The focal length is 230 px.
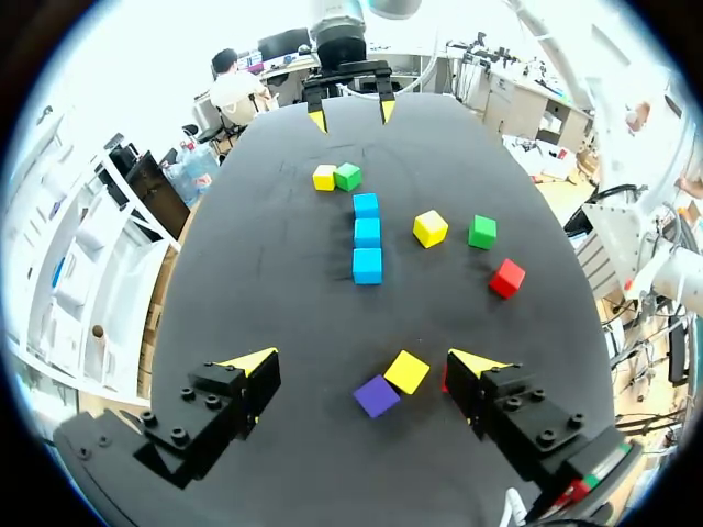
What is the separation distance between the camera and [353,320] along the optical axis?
246 mm

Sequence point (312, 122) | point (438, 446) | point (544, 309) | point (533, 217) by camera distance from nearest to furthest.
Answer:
1. point (438, 446)
2. point (544, 309)
3. point (533, 217)
4. point (312, 122)

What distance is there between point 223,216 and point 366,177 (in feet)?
0.85

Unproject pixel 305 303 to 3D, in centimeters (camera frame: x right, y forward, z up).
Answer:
(-6.4, 25.8, -4.0)

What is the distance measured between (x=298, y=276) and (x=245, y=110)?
201.5 centimetres

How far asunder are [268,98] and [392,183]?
6.549 ft

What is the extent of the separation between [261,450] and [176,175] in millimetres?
2031

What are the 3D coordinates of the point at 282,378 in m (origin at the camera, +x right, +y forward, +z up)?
(-0.084, 0.215, -0.116)

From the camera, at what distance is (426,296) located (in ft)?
0.83

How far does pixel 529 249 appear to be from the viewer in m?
0.27

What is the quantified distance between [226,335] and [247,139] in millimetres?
528

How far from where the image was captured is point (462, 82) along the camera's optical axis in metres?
1.67

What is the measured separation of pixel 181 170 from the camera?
4.361 ft

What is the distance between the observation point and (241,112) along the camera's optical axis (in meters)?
1.44

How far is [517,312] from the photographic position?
23.1 centimetres

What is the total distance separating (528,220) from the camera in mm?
302

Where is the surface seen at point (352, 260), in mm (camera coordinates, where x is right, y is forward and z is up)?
(-12, 284, 10)

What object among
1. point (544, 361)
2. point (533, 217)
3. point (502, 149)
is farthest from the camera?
point (502, 149)

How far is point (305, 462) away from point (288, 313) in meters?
0.17

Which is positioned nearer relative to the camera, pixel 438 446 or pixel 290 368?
pixel 438 446

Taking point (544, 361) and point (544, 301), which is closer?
point (544, 361)

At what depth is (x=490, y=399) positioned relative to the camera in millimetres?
64
